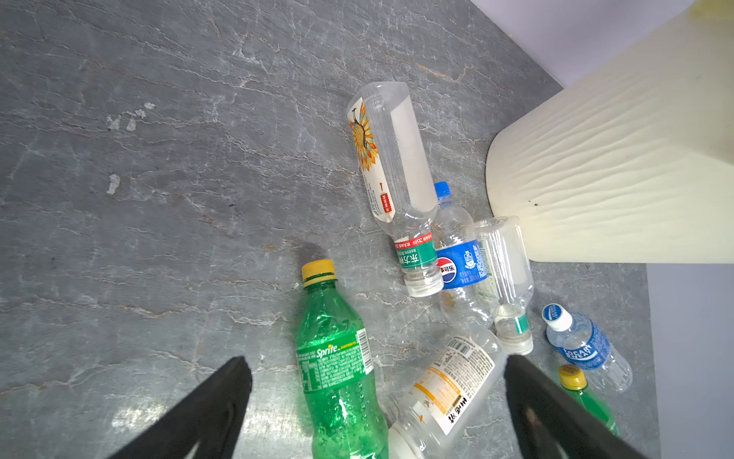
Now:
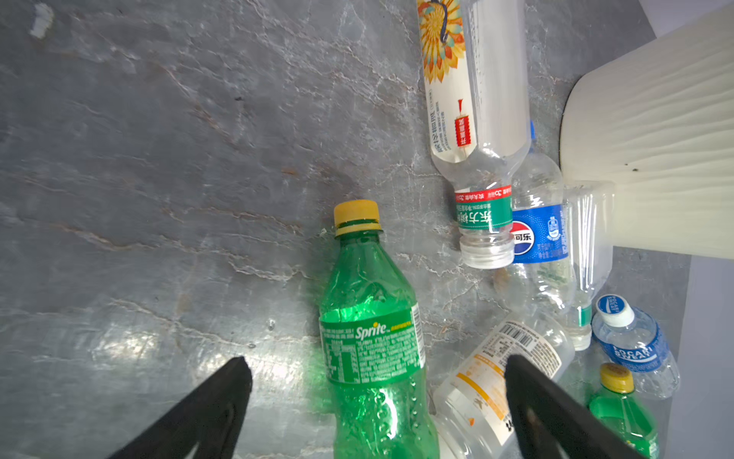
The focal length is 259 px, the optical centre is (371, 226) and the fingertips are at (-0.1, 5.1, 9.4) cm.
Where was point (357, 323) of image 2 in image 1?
[317, 347]
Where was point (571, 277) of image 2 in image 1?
[499, 293]
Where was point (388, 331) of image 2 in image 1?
[339, 349]
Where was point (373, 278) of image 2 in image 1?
[329, 314]
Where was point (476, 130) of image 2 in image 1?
[393, 201]
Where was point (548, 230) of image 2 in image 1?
[465, 261]
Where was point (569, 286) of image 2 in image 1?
[499, 301]
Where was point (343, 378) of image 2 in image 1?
[310, 388]
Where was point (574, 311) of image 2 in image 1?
[512, 321]
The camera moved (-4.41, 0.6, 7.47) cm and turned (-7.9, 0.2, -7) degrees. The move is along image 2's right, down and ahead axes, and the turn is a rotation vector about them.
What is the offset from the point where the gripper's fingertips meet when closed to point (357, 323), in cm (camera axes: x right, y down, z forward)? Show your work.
Same point in image 1: (317, 347)
Lens distortion: small
Corrected for the turn = (317, 347) rotated by (7.9, -0.2, 7) degrees = (307, 299)
Disparity in x = 307 - 357 = -50 px
Pixels from centre = 307 - 371 = -64 px
Depth = (focal length × move right - pixels from centre × move ahead) / disparity = (259 × (-4.41) - (-64) × 7.47) / (-50) = (-1142.19 - (-478.08)) / (-50) = -664.11 / (-50) = 13.3 cm
Right of the camera ≈ -0.7 cm
Down from the camera ≈ 4.7 cm
From the fingertips = (right, down, depth) - fingertips = (-0.7, 4.7, 13.3) - (-0.1, 5.1, 9.4) = (-0.6, -0.4, 3.9) cm
Is that point where the fingertips would close? no
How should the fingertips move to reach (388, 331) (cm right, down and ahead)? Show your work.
Same point in image 1: (339, 349)
Lens distortion: small
Corrected for the turn = (339, 349) rotated by (7.9, -0.2, 7) degrees = (328, 303)
Disparity in x = 328 - 388 = -60 px
Pixels from centre = 328 - 371 = -43 px
Depth = (focal length × move right - pixels from centre × move ahead) / disparity = (259 × (-4.41) - (-43) × 7.47) / (-60) = (-1142.19 - (-321.21)) / (-60) = -820.98 / (-60) = 13.7 cm
Right of the camera ≈ 0.9 cm
Down from the camera ≈ 5.2 cm
From the fingertips = (right, down, depth) - fingertips = (0.9, 5.2, 13.7) - (-0.1, 5.1, 9.4) = (1.0, 0.1, 4.3) cm
Is that point where the fingertips would close? no
